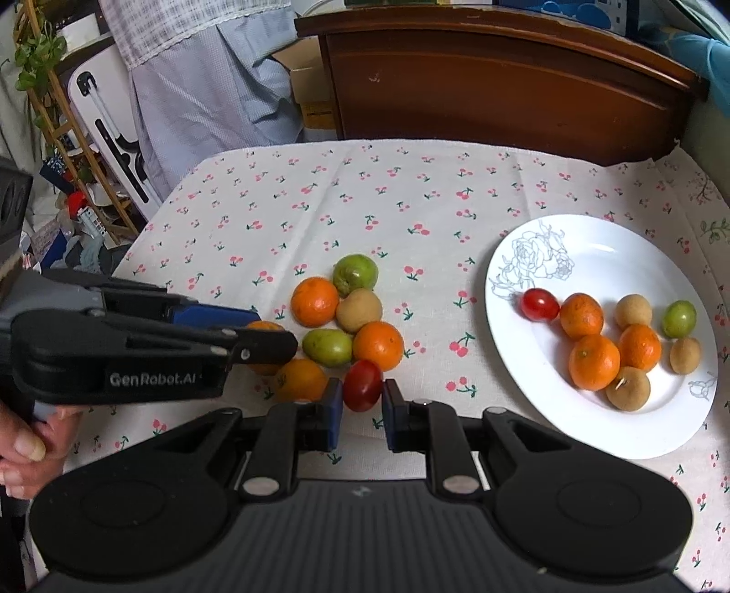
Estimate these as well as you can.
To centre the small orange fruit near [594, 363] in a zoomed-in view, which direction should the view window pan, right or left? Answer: right
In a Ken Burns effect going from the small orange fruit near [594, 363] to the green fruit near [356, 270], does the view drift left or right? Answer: left
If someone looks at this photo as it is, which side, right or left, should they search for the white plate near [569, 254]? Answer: right
